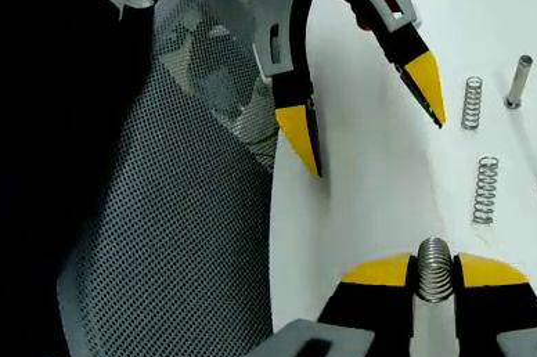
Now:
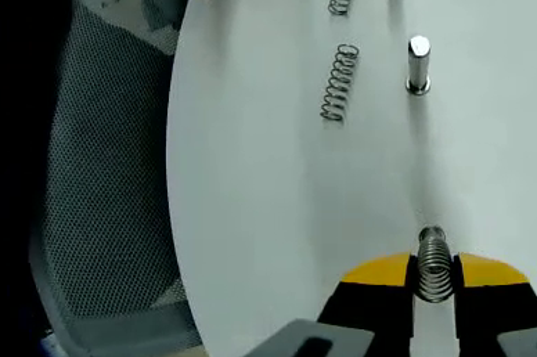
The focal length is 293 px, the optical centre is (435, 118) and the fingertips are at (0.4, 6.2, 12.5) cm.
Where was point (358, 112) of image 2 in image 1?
[505, 215]
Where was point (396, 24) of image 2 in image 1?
[522, 138]
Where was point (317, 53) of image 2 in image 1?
[454, 166]
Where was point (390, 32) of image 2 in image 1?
[519, 146]
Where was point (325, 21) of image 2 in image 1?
[459, 136]
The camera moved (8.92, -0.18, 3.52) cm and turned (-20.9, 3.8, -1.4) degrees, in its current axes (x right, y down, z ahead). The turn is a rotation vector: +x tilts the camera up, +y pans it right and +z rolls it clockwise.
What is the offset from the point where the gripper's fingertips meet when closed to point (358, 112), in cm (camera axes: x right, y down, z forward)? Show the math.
Same point in image 1: (505, 215)
Lens distortion: small
Corrected for the turn = (505, 215) rotated by (20.9, -3.8, 1.4) degrees = (481, 106)
Parallax in x = 481 - 358 = 123 px
Pixels from centre = 481 - 435 = 46 px
Depth = (focal length * move right - pixels from centre * move ahead) / parallax = (293 * 8.92 - 46 * 3.52) / 123 = (2613.56 - 161.92) / 123 = 2451.64 / 123 = 19.9 cm
Right of the camera = (x - centre x) * depth / focal length = (358 - 435) * 19.9 / 293 = -5.2 cm
Down from the camera = (y - centre y) * depth / focal length = (112 - 118) * 19.9 / 293 = -0.4 cm
From the fingertips = (right, down, depth) - fingertips = (-5.2, -0.4, 19.9) - (0.4, 6.2, 12.5) = (-5.6, -6.6, 7.4) cm
Is that point where the fingertips would close? no
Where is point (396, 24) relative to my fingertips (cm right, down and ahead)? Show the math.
Same point in image 1: (522, 138)
Lens distortion: small
Corrected for the turn = (522, 138) rotated by (20.9, -3.8, 1.4) degrees = (505, 31)
Parallax in x = 505 - 396 = 109 px
Pixels from centre = 505 - 435 = 70 px
Depth = (focal length * move right - pixels from centre * move ahead) / parallax = (293 * 8.92 - 70 * 3.52) / 109 = (2613.56 - 246.4) / 109 = 2367.16 / 109 = 21.7 cm
Right of the camera: about -3.0 cm
Down from the camera: about -7.3 cm
From the fingertips = (right, down, depth) - fingertips = (-3.0, -7.3, 21.7) - (0.4, 6.2, 12.5) = (-3.4, -13.5, 9.2) cm
Is that point where the fingertips would close? no
